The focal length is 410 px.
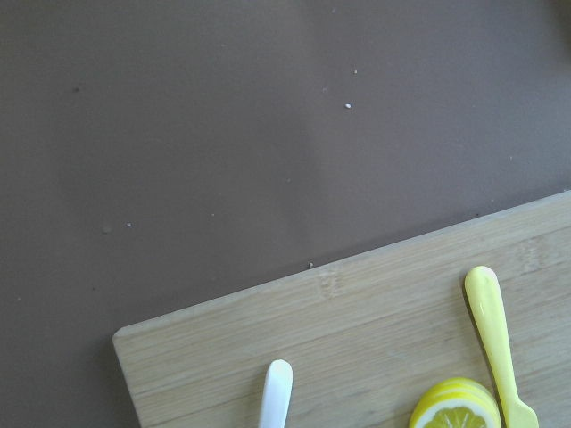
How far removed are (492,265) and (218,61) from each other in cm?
22.4

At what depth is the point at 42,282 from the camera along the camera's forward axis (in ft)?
0.89

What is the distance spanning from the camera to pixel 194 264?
27.6 cm

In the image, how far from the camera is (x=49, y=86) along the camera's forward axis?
0.27 metres

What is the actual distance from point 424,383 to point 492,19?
24.9cm

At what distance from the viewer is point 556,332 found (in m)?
0.28

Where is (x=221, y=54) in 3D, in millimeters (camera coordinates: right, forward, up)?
(-43, 271, 104)

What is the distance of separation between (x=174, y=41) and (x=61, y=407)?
0.836ft

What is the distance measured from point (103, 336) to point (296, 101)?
20.3 centimetres

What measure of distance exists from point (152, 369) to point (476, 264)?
220 millimetres

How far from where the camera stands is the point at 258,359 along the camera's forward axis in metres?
0.26

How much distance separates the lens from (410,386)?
0.27 m

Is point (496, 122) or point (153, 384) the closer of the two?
point (153, 384)

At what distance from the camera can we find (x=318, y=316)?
0.27 m

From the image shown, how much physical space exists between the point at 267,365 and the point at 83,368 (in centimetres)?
12.4

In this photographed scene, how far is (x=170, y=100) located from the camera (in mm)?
271

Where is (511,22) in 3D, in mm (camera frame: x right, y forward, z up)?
(153, 280, 130)

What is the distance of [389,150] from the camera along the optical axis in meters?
0.28

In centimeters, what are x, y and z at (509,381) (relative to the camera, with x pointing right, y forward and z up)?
(14.5, 26.7, -11.0)
